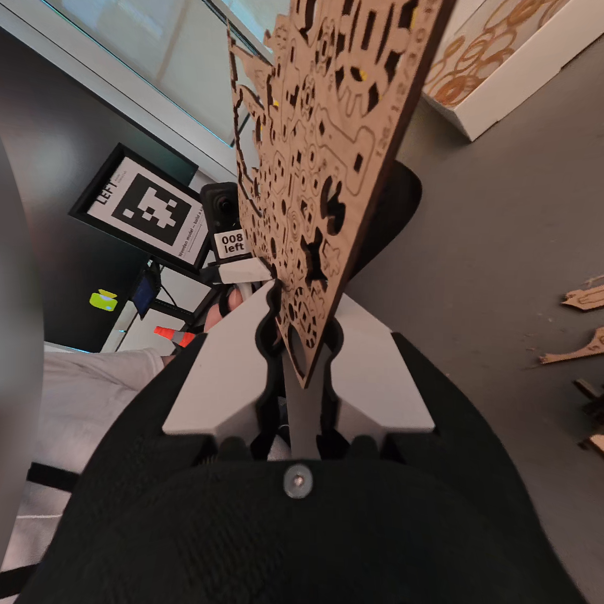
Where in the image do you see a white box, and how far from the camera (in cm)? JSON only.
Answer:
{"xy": [493, 78], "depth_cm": 17.4}

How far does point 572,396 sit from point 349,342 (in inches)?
4.03

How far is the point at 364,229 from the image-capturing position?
2.79 inches

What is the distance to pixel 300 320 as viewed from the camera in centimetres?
13.2

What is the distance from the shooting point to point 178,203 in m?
0.754

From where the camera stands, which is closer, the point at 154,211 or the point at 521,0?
the point at 521,0

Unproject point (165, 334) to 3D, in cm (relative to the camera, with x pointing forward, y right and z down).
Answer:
(166.2, -88.7, 21.0)

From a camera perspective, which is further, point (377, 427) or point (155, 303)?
point (155, 303)

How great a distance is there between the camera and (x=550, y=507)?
100mm

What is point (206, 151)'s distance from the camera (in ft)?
7.856

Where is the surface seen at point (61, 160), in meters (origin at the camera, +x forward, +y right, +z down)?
(1.092, -1.024, -0.605)

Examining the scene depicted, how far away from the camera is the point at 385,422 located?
0.211 ft

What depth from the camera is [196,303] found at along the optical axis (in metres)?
3.043

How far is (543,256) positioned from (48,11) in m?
3.144

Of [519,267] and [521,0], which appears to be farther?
[521,0]

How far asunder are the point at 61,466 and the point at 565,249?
417 mm

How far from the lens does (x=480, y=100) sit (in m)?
0.184

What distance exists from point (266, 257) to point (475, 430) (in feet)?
0.477
